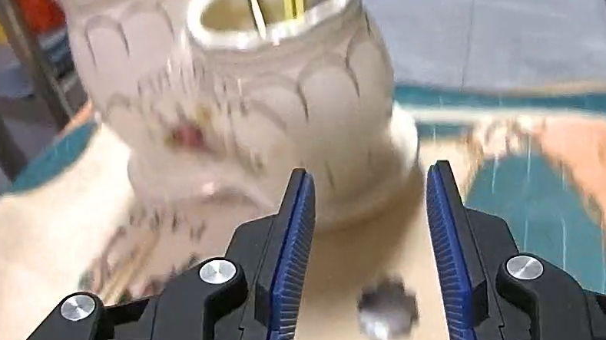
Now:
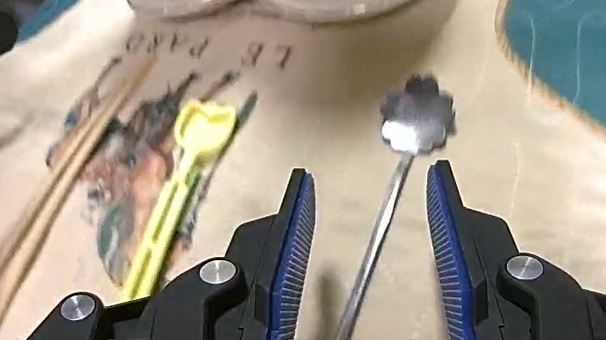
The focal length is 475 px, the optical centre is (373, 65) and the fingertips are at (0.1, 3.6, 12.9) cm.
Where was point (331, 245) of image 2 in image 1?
out of view
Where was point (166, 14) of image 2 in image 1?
[167, 200]
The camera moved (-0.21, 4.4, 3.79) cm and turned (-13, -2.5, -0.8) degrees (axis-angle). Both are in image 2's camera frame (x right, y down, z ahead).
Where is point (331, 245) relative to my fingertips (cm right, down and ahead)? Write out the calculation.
Same point in image 1: out of view, so can't triangulate
Depth ≈ 14.4 cm
Right of the camera ≈ -1.4 cm
Down from the camera ≈ 5.8 cm
From the fingertips = (right, down, depth) − fingertips = (-1.4, 5.8, 14.4) − (0.1, 3.6, 12.9) = (-1.5, 2.2, 1.5) cm
Between the fingers? no
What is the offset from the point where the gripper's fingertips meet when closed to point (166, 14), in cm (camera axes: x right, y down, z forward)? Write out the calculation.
Same point in image 1: (167, 200)
Lens distortion: too large to triangulate
Depth ≈ 22.5 cm
Right of the camera ≈ -10.6 cm
Down from the camera ≈ -2.6 cm
From the fingertips = (right, down, depth) − fingertips = (-10.6, -2.6, 22.5) − (0.1, 3.6, 12.9) = (-10.7, -6.2, 9.6) cm
Between the fingers? no
